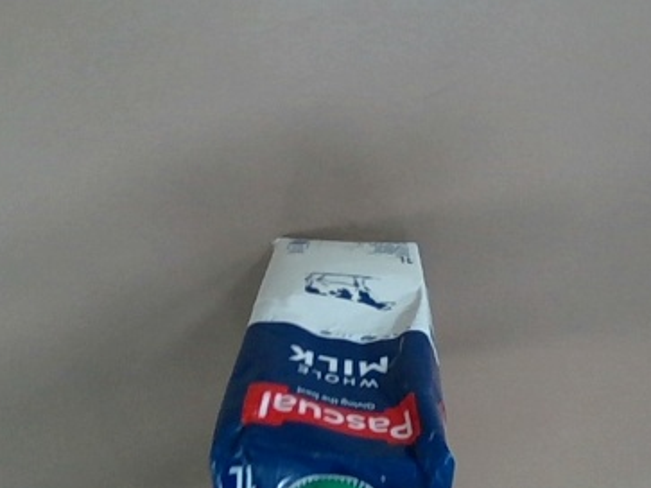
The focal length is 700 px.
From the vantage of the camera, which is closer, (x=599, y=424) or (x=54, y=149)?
(x=54, y=149)

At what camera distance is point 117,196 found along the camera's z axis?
368 millimetres

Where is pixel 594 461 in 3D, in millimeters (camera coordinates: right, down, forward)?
(166, 134, 403)

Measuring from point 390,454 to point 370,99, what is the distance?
202mm

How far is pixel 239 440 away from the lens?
20.1cm

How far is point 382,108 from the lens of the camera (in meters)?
0.353

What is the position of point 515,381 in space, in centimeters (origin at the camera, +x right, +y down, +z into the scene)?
(11.1, 8.0, 39.0)

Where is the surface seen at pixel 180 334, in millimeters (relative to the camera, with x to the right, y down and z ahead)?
(-78, 50, 387)

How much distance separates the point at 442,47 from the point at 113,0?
6.07 inches

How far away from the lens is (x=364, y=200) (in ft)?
1.199

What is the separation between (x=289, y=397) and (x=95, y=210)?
192 mm

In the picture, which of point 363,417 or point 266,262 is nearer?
point 363,417

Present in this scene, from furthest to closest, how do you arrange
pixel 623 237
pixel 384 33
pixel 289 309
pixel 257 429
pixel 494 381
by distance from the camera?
1. pixel 494 381
2. pixel 623 237
3. pixel 384 33
4. pixel 289 309
5. pixel 257 429

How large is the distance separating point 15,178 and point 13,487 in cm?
18.3

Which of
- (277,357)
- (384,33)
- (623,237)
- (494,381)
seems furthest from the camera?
(494,381)

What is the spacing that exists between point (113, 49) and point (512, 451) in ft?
1.004

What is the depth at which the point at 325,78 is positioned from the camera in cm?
35.0

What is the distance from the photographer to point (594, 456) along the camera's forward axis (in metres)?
0.402

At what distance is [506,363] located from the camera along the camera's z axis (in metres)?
0.387

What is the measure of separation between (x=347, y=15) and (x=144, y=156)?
0.121 metres

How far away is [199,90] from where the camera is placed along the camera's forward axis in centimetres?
35.4

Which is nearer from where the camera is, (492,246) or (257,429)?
(257,429)

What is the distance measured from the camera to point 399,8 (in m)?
0.341
